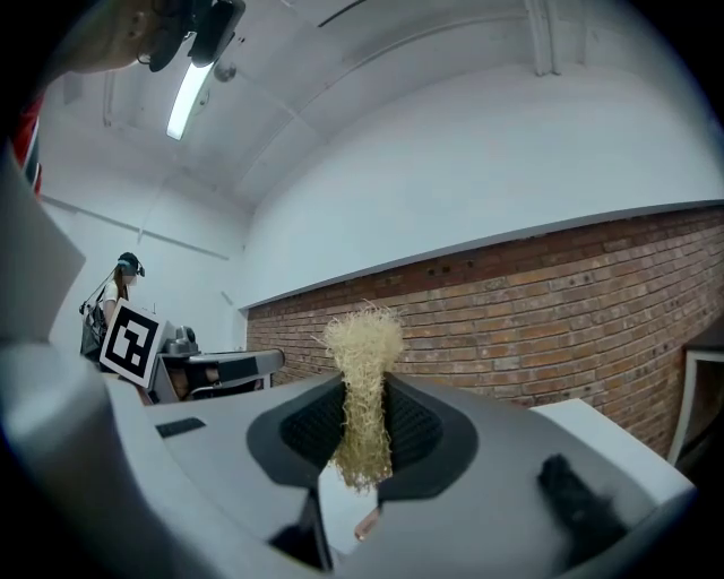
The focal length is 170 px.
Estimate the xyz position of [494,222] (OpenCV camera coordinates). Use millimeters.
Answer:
(547, -285, 593)

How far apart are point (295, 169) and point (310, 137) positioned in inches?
18.52

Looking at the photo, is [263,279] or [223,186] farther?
[223,186]

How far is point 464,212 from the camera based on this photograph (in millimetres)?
676

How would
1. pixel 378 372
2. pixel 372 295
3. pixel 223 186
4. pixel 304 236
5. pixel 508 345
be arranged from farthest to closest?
pixel 223 186 > pixel 304 236 > pixel 372 295 > pixel 508 345 > pixel 378 372

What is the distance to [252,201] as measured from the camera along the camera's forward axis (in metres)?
2.366

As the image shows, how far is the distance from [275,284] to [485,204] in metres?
1.627

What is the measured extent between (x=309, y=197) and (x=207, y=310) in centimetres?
190.2

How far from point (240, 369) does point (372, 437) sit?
0.464 feet

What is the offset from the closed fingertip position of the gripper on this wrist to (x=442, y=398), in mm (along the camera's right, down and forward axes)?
(40, -6, -44)

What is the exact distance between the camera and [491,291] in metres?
0.675

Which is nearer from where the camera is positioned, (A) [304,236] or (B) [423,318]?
(B) [423,318]

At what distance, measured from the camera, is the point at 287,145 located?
1.617 metres

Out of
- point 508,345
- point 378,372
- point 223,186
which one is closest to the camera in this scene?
point 378,372

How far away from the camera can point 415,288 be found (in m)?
0.885

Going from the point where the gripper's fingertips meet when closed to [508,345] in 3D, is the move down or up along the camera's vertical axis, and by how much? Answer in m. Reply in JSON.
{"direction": "down", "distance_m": 0.186}

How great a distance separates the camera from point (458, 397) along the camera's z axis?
62mm

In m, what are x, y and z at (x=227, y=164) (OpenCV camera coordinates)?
(-1.895, -1.733, 1.666)

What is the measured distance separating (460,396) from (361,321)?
0.066 meters

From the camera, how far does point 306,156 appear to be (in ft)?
5.903

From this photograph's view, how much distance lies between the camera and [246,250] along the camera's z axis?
2.236 metres

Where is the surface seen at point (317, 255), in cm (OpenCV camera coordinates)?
(-34.1, -24.8, 118.4)

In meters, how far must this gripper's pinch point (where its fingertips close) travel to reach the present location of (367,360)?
0.018

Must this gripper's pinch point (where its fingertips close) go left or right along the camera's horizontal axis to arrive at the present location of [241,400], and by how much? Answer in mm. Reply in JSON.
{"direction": "left", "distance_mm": 43}

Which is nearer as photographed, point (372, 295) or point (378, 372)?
point (378, 372)

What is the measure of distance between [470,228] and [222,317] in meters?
2.729

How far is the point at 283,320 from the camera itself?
1.528 m
